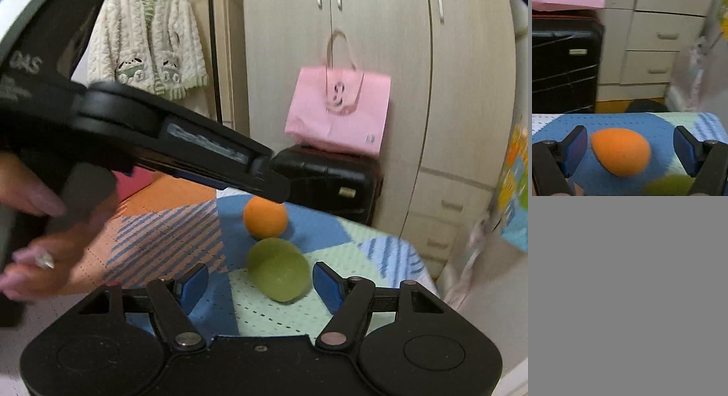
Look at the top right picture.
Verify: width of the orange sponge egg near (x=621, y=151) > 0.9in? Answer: yes
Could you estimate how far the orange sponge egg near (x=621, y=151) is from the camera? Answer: ~7.1in
